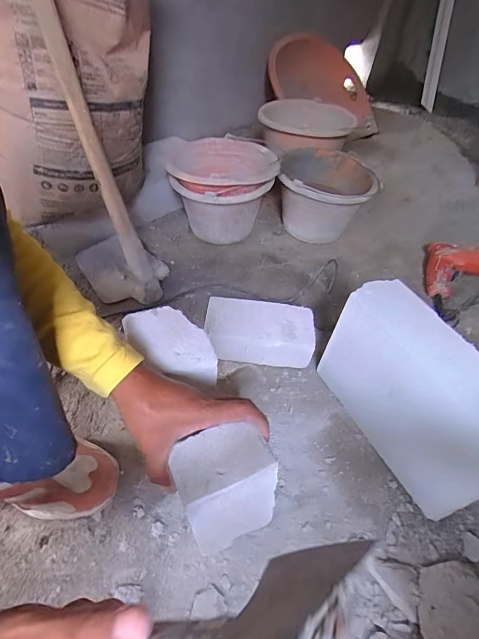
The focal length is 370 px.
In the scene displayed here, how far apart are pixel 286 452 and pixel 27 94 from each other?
2.346 ft

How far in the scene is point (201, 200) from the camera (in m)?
0.801

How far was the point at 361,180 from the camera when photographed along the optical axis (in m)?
0.904

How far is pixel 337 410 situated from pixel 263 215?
597 mm

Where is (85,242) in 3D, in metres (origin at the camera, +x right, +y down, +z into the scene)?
(-0.363, -0.182, 0.864)

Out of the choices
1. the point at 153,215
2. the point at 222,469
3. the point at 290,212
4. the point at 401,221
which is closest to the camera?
the point at 222,469

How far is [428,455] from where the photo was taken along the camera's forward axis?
20.04 inches

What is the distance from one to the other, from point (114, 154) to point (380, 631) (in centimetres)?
84.7

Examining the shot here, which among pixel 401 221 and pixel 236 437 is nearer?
pixel 236 437

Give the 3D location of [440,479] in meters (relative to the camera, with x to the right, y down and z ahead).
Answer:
(0.273, 0.217, 0.498)

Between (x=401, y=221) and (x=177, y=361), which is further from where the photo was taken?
(x=401, y=221)

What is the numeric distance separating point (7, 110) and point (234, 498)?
2.332 ft

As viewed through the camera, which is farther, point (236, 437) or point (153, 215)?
point (153, 215)

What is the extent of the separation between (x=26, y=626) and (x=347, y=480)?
470 millimetres

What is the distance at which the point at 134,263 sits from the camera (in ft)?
2.360

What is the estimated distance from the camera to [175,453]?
0.373 meters

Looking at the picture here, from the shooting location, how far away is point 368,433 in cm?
60.8

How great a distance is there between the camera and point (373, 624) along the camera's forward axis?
0.443 meters

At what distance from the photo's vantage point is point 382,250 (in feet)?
3.167

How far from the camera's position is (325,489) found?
547mm

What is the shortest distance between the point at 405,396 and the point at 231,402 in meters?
0.278

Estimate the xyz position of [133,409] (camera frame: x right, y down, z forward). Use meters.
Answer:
(-0.105, 0.090, 0.365)

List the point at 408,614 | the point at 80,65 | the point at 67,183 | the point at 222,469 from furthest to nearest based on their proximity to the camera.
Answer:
the point at 67,183 > the point at 80,65 > the point at 408,614 > the point at 222,469
